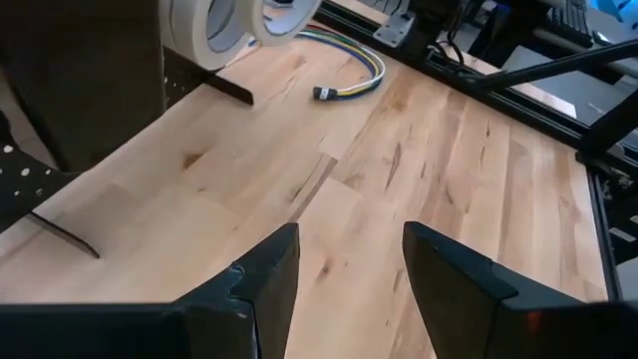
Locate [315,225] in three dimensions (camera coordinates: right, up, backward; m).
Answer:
(-0.007, -0.046, -0.346)

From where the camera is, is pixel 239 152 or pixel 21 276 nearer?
pixel 21 276

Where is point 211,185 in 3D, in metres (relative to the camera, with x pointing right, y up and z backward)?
(-0.117, -0.003, -0.345)

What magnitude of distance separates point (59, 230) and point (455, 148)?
493 mm

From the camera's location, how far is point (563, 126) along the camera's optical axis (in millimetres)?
607

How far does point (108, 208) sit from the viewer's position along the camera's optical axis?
0.300 m

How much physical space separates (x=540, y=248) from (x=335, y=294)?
287 mm

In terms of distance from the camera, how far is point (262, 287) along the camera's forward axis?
65 mm

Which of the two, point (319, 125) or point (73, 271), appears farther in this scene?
point (319, 125)

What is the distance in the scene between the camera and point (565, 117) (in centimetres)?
61.4

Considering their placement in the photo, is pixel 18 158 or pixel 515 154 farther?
pixel 515 154

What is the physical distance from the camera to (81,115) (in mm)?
165

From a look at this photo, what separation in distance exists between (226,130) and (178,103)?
0.241 ft

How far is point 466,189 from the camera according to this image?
44.3 cm

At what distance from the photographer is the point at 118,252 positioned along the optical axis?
10.94 inches

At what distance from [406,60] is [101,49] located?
0.569 m

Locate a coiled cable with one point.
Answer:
(354, 92)

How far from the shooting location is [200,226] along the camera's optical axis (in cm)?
31.2
